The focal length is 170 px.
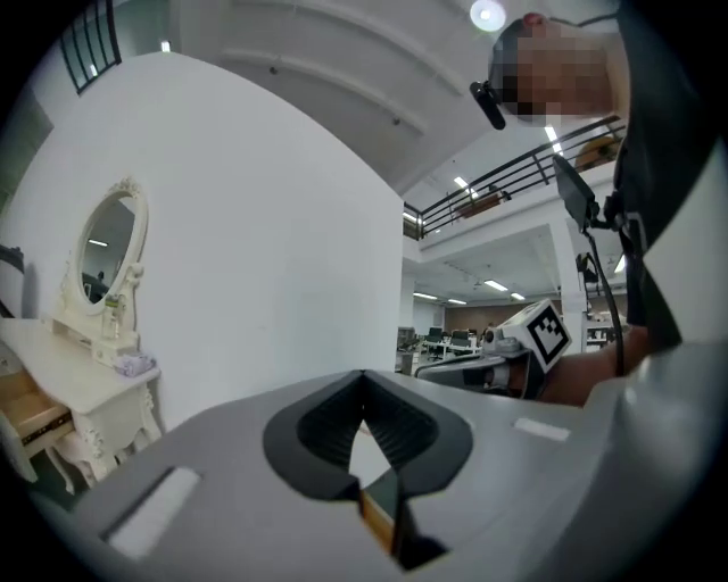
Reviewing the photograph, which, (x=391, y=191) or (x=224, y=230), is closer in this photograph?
(x=224, y=230)

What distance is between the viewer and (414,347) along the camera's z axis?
3.98 metres

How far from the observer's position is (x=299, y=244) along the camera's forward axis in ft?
2.68

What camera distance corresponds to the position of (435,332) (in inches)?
217.70

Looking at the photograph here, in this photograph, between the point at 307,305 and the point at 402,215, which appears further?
the point at 402,215

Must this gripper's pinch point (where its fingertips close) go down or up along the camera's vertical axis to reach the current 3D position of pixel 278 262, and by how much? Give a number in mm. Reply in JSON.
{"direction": "up", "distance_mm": 190}

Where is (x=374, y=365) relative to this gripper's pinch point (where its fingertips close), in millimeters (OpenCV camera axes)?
(62, 374, 824)

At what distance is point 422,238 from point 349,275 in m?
3.06

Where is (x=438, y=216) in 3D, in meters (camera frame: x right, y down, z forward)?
(1.730, -1.698, 3.558)

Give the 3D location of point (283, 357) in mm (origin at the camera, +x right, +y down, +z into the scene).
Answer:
(-360, 306, 719)

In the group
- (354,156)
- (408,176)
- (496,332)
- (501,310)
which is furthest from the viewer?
(501,310)

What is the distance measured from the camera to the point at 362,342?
91.5cm

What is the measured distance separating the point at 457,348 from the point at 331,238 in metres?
5.33

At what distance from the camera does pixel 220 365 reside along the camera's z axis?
1.907 ft

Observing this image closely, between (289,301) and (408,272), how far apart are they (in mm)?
3719

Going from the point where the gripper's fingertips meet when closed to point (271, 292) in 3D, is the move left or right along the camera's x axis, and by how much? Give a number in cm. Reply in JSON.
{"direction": "left", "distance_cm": 42.3}

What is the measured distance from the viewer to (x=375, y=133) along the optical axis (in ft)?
11.78

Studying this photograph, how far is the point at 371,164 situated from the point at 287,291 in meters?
5.49

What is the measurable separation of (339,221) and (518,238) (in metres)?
2.48

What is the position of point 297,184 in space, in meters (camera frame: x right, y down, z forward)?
(-0.362, -0.593, 0.837)

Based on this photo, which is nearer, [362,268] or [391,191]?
[362,268]

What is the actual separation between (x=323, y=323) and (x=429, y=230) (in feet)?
11.34

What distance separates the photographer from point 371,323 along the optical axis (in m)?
0.96

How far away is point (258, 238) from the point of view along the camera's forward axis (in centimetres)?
72.4

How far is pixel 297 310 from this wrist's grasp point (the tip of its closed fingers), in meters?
0.74

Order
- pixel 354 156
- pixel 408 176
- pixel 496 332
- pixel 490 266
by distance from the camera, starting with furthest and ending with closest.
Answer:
pixel 408 176 > pixel 490 266 > pixel 354 156 > pixel 496 332

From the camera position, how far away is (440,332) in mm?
5385
